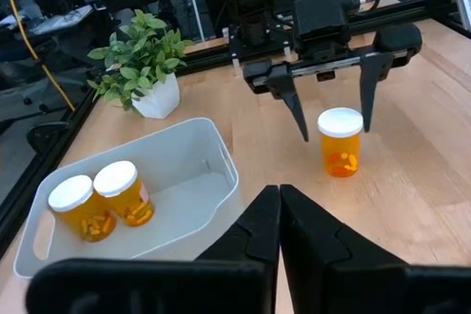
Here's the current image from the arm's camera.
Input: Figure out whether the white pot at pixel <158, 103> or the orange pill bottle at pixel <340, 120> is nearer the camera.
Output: the orange pill bottle
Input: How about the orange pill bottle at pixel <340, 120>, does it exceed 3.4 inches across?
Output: no
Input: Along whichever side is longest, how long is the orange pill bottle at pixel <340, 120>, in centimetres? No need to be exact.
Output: approximately 8 centimetres
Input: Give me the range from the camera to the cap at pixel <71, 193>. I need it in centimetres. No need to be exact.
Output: approximately 32 centimetres
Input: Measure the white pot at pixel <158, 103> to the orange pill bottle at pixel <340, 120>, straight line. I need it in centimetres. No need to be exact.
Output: approximately 30 centimetres
